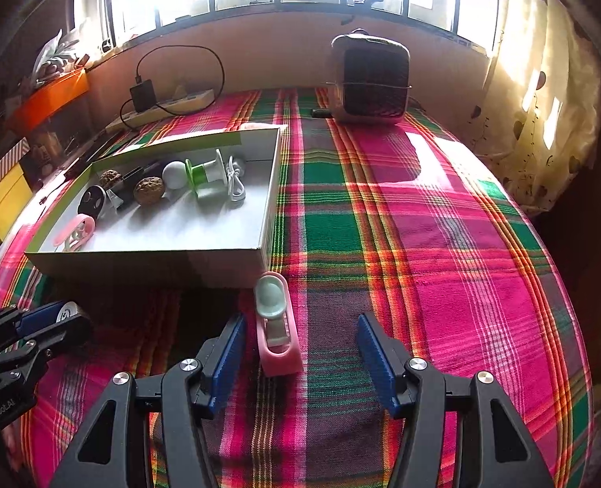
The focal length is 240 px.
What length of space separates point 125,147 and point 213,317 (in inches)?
14.62

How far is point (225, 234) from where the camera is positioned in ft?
0.543

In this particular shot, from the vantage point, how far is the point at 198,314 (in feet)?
0.415

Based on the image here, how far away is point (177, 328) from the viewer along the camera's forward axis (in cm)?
12.0

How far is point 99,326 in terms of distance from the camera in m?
0.115

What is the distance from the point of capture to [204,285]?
13.5 centimetres

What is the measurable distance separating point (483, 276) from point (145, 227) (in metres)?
0.269

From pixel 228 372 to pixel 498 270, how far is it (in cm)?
19.6

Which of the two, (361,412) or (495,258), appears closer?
(361,412)

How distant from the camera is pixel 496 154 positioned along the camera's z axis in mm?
448

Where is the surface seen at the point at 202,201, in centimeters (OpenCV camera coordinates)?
(-8.3, -3.7, 19.1)

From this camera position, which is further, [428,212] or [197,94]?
[197,94]

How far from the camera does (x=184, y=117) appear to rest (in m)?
0.366

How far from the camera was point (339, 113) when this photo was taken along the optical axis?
0.293 m

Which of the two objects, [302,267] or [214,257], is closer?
[214,257]

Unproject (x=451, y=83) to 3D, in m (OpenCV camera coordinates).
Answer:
(0.380, -0.415, 0.425)

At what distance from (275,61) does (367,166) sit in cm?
40.0

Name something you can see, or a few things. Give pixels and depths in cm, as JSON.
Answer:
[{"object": "shallow white box", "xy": [145, 256], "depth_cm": 11.3}, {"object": "grey heater", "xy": [369, 82], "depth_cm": 25.3}]
